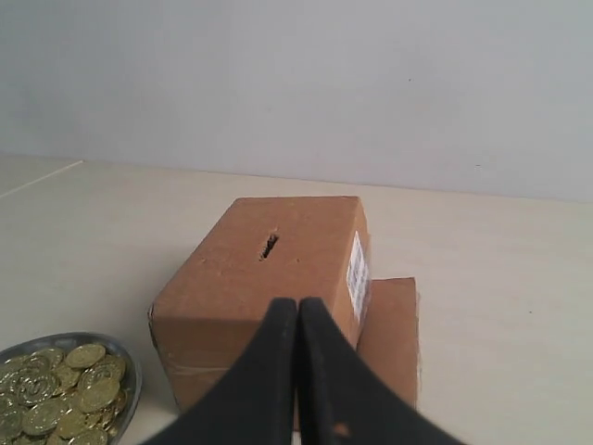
Operator: Let me check the distance from the white label @ (357,261) to the box @ (270,279). [inches]
Robot: 3.5
Operator: Where along the depth axis is the box @ (270,279), counting from the camera? [inches]
Robot: 13.6
Operator: The surface at (464,299) — depth? [inches]
Robot: 18.2
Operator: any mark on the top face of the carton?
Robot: a short dark slot-like mark
Operator: Depth to the white label @ (357,261), please. [inches]
Robot: 15.6
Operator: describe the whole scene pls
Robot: A brown cardboard box sits on a pale, flat surface, with a flat piece of cardboard beside it on the right. At the lower left, a round metal dish holds a pile of gold-coloured coin-like discs. A dark gripper pokes in from the bottom edge, and there's a plain light grey wall behind.
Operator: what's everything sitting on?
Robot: a plain, pale beige surface
